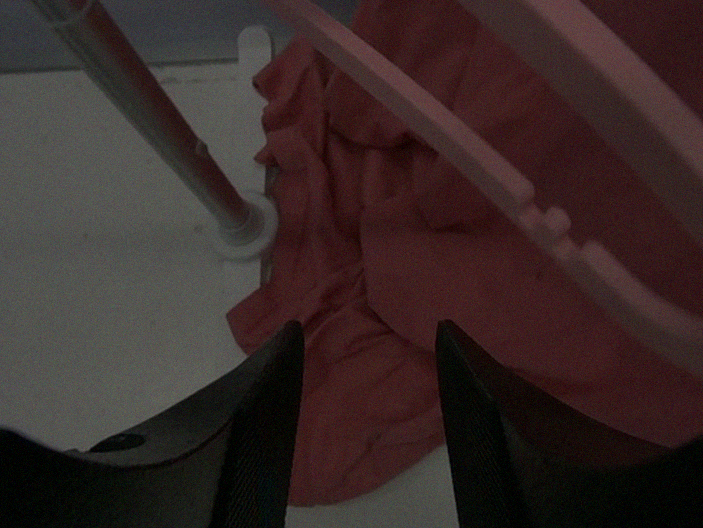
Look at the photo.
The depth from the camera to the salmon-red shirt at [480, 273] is 375 millimeters.
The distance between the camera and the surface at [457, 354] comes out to 120 millimeters.
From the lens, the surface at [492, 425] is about 85 millimeters away.
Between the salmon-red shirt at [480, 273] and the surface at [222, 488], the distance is 318 millimeters.
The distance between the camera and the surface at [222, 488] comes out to 75 millimeters.
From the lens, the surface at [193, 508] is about 64 millimeters away.
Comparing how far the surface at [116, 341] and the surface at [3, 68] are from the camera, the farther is the surface at [3, 68].
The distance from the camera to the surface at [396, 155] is 443 millimeters.
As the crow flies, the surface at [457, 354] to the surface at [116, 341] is 390 millimeters.
